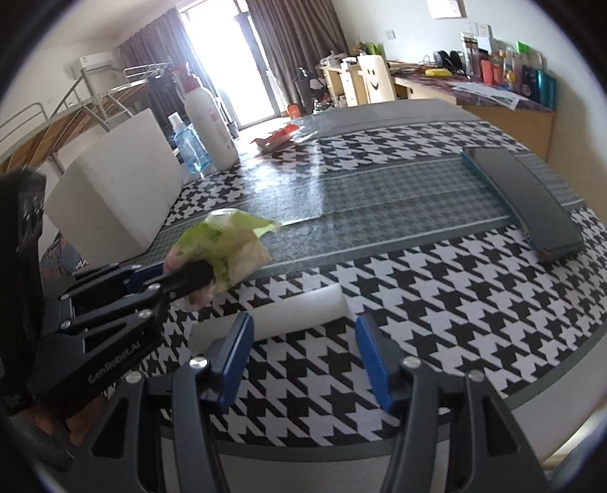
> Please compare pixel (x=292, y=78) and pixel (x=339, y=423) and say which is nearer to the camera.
Pixel (x=339, y=423)
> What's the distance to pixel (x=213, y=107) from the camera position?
281 millimeters
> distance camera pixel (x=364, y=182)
217 millimeters
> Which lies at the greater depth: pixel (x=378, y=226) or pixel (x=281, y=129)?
Pixel (x=281, y=129)
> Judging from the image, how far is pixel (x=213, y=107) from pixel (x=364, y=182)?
260 millimeters
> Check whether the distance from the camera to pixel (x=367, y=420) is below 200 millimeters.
Yes
